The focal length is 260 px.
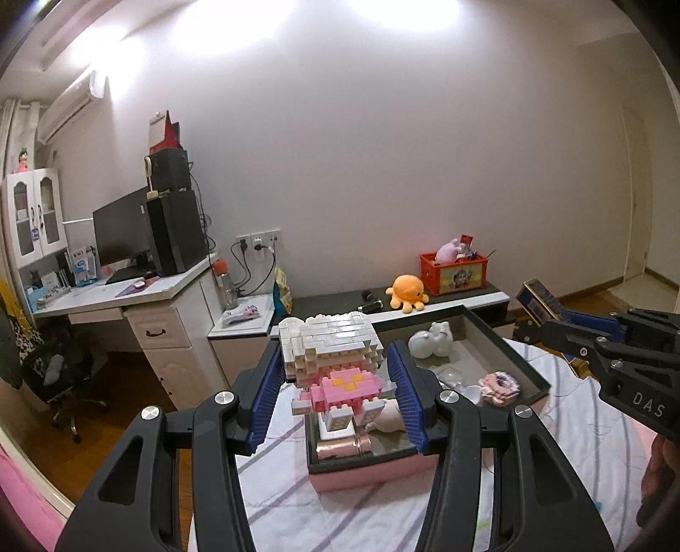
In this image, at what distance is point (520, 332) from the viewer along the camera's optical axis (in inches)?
53.85

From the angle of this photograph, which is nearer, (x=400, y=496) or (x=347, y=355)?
(x=347, y=355)

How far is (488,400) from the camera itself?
25.4 centimetres

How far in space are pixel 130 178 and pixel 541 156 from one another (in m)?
2.65

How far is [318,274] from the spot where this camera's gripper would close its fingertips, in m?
1.27

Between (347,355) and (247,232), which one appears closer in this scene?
(347,355)

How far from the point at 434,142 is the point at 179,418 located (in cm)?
148.6

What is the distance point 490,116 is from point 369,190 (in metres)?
0.92

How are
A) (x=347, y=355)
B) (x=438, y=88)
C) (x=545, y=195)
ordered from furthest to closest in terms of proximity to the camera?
(x=545, y=195), (x=438, y=88), (x=347, y=355)

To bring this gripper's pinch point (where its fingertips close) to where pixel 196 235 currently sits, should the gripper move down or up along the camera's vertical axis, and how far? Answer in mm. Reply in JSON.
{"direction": "up", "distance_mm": 253}

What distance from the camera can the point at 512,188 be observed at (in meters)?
1.27

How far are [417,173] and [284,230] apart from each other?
75.8 centimetres

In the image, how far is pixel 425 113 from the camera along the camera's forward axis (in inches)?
44.57

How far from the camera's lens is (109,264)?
1150mm

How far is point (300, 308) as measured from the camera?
51.81 inches

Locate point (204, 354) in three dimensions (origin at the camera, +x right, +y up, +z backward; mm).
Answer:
(-569, -328, -1018)

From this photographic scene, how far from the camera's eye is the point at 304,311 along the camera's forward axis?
1274 mm

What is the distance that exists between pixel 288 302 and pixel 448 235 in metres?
0.94

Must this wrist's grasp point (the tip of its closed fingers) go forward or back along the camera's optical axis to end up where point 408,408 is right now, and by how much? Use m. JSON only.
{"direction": "back", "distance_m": 0.051}

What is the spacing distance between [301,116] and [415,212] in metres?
0.78

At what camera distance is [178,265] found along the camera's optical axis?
1.02 meters

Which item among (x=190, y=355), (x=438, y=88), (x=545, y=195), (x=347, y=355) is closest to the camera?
(x=347, y=355)

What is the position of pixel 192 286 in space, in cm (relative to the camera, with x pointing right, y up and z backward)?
(-61.3, -3.1, -102.4)

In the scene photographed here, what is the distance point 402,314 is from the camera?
110.5cm

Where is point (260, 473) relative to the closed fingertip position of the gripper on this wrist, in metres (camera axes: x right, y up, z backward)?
(-0.081, -0.180, -0.093)

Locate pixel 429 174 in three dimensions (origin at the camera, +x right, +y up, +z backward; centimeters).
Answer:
(50.7, 55.7, -124.7)
